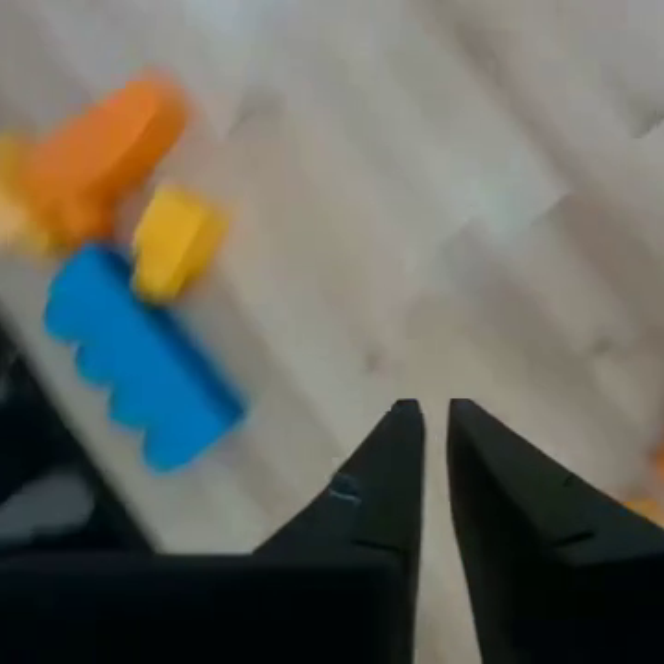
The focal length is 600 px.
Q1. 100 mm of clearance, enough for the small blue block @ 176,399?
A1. yes

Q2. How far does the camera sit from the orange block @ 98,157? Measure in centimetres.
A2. 32.2 cm

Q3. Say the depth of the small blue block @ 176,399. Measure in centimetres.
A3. 32.8 cm

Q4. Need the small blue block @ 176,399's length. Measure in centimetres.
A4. 12.7 cm

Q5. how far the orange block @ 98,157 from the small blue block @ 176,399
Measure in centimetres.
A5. 13.7 cm

